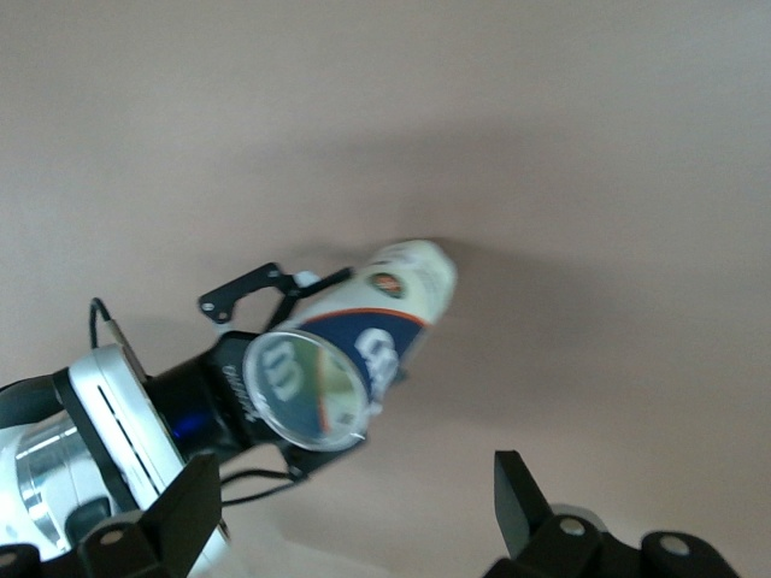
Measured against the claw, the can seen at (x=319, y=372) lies left.
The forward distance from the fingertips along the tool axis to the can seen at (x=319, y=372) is 11.0 cm.
